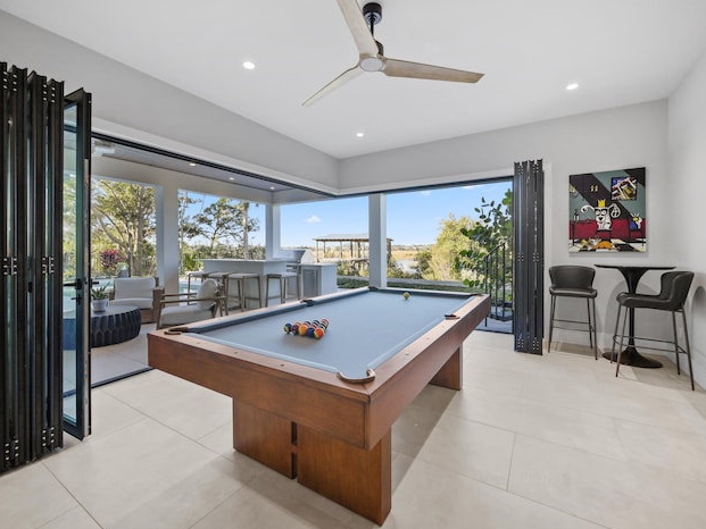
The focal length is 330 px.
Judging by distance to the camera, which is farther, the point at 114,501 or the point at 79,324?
the point at 79,324

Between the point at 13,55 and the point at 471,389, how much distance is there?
4303 mm

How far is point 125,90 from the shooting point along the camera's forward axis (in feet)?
9.62

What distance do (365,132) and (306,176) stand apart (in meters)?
1.18

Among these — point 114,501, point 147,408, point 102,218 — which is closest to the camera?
point 114,501

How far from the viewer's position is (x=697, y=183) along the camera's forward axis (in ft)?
9.91

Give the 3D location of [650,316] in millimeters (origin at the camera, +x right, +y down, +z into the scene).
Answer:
(3353, 581, 3783)

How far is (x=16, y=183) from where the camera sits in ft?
6.11

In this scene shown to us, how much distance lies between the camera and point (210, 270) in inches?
296

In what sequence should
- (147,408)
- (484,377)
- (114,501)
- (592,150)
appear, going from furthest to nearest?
(592,150)
(484,377)
(147,408)
(114,501)

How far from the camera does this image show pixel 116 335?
4.08 meters

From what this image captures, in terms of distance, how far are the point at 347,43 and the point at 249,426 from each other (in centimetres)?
284

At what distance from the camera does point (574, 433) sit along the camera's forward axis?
2227 millimetres

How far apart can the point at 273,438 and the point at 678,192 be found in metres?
4.44

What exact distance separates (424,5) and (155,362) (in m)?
2.73

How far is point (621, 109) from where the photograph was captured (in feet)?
12.5

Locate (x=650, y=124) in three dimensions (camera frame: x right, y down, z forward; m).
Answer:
(3.29, -1.55, 3.70)

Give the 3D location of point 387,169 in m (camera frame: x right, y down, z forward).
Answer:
(0.56, -1.57, 5.48)

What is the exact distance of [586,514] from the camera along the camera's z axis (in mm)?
1537

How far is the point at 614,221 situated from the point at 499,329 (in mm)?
2041

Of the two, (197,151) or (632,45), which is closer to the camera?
(632,45)

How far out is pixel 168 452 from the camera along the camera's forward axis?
6.60 feet

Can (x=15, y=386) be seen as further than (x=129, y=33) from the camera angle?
No
